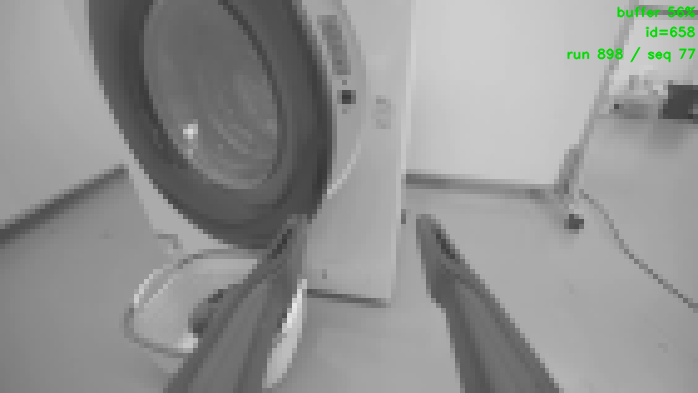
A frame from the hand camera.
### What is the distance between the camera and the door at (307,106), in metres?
0.299 m.

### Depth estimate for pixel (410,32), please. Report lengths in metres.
0.350 m.

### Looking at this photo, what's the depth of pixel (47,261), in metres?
0.769 m.

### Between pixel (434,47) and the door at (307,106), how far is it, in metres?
0.747 m.

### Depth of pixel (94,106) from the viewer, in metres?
1.040 m.

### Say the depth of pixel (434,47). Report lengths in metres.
0.867 m.

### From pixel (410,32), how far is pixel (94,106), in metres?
1.269 m.

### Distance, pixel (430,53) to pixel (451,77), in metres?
0.104 m.

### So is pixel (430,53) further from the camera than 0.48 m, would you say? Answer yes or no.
Yes.

